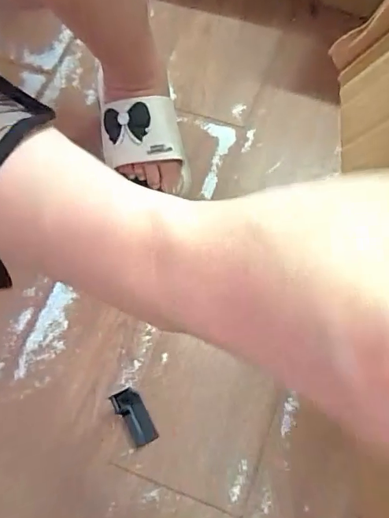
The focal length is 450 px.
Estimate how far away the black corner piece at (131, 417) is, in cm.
49.0
